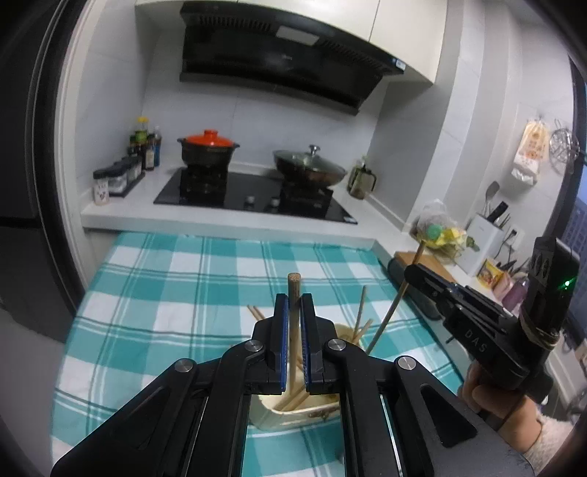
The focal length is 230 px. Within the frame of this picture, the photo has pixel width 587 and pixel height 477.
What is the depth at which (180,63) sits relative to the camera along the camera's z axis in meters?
0.716

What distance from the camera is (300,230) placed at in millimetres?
710

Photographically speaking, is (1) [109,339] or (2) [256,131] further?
(2) [256,131]

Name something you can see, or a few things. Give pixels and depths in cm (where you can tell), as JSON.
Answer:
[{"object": "teal checked tablecloth", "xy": [165, 294], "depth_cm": 42.9}, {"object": "wok", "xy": [310, 169], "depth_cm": 78.0}, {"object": "stove", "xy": [253, 195]}, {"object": "cream utensil holder", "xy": [294, 418], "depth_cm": 21.9}, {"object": "orange-lidded pot", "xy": [207, 147], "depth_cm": 70.2}, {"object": "wooden chopstick", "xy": [294, 330]}]

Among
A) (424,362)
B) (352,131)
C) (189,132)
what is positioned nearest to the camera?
(424,362)

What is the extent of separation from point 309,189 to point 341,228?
217 mm

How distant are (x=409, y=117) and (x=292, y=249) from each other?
2.842 ft

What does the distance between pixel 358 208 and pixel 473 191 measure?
22.50 inches

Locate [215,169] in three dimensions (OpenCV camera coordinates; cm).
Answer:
(-29.1, -28.3, 80.3)

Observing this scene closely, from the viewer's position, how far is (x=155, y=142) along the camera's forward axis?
2.728ft

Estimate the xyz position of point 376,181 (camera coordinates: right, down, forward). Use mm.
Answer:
(460, -333, 1134)

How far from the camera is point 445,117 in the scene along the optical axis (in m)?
0.670

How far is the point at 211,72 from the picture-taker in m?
0.719

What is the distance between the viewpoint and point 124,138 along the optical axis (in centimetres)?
68.1

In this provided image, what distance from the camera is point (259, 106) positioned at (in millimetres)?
952

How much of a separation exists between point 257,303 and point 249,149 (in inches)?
33.69

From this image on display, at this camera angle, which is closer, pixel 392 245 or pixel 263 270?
pixel 263 270

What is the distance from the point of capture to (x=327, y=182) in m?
0.861
